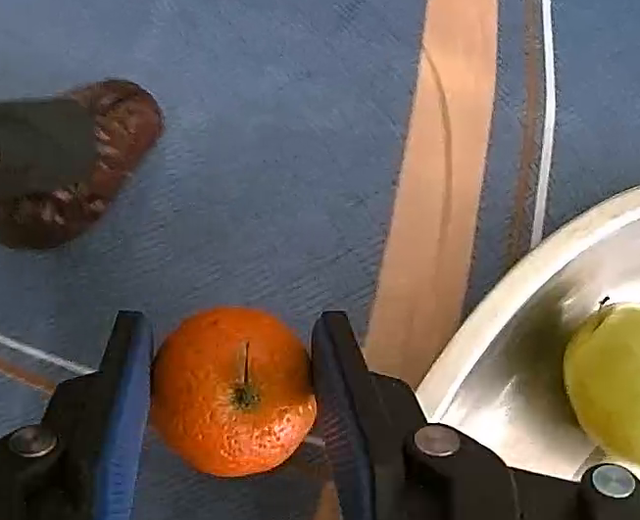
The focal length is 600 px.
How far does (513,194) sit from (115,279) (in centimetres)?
11.9

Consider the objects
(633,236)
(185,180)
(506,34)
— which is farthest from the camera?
(506,34)

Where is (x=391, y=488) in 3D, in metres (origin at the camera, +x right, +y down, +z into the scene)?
(0.011, 0.032, 0.080)

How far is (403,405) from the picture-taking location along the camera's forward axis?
0.096m

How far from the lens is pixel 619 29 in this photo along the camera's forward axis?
0.200 meters

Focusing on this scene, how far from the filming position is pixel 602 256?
0.149m

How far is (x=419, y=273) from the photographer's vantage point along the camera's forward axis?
0.550 ft

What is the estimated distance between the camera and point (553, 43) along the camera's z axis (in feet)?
0.633

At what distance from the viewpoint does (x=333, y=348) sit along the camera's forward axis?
111mm

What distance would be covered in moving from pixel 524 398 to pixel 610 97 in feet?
0.349

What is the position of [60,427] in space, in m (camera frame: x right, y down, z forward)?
(-0.039, 0.027, 0.084)

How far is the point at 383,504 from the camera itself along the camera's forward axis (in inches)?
3.05

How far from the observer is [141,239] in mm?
166

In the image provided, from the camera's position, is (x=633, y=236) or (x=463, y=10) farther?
(x=463, y=10)

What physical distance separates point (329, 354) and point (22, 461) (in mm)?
58

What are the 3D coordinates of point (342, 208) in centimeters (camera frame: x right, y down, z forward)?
(0.6, -1.5, 17.1)

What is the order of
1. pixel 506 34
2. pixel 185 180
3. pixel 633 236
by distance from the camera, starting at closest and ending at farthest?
1. pixel 633 236
2. pixel 185 180
3. pixel 506 34

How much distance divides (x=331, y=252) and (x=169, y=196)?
1.95 inches

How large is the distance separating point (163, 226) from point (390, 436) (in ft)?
0.338

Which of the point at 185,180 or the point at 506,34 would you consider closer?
the point at 185,180

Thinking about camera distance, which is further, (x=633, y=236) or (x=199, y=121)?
(x=199, y=121)

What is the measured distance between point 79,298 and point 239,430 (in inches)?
2.87

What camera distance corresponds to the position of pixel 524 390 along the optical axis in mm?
156
